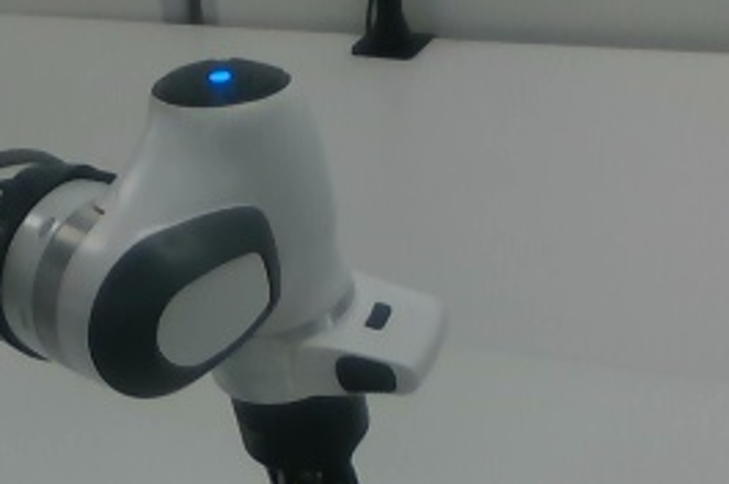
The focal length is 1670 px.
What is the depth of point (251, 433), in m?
0.929
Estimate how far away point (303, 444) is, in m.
0.918
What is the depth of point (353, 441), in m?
0.931
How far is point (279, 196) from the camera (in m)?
0.823
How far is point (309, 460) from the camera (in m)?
0.925
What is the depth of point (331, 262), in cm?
86.9
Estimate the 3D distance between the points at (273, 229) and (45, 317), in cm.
12.2
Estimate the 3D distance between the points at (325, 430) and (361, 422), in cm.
2.9
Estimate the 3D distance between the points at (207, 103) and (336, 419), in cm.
20.7
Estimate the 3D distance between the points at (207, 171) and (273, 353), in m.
0.118
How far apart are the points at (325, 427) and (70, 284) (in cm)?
19.5
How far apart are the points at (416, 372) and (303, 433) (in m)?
0.081
